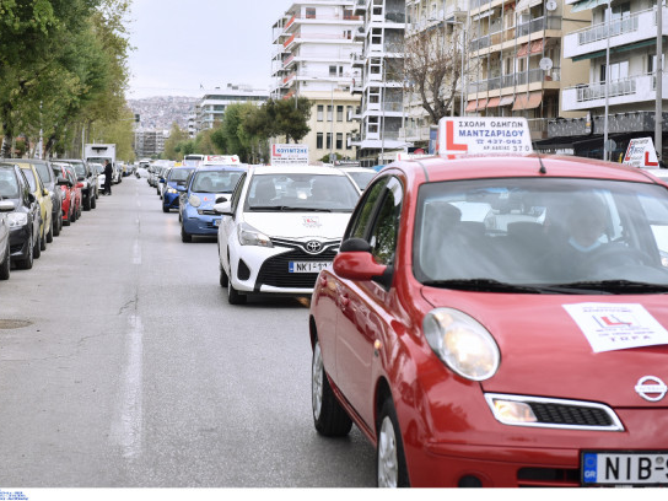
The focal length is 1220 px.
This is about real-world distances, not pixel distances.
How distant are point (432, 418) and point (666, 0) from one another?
51.4 metres

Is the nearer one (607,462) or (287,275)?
(607,462)

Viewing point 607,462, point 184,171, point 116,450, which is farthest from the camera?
point 184,171

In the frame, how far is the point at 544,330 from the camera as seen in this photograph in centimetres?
448

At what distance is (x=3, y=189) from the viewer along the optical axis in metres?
20.7

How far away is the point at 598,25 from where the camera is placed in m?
58.9

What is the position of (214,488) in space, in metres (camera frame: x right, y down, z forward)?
(-0.56, 1.10, 5.69)

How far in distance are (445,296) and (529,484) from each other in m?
0.94

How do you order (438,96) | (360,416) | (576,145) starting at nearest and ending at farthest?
1. (360,416)
2. (576,145)
3. (438,96)

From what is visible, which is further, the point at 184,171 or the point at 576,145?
the point at 576,145

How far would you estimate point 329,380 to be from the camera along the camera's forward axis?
6.53 m

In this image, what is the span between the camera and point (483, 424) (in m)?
4.19

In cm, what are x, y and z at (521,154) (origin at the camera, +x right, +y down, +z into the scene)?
(98, -50, 639)

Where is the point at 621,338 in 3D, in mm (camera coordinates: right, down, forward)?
(1038, 317, 4413)

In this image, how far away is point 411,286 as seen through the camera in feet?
16.3

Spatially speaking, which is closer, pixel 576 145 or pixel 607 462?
pixel 607 462

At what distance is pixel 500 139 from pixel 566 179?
7479 mm

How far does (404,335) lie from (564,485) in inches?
34.4

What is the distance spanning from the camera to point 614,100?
5666cm

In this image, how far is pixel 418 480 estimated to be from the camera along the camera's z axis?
14.3 feet

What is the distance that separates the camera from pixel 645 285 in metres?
5.05

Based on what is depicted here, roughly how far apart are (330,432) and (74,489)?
78.9 inches

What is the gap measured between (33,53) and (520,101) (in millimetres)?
40369
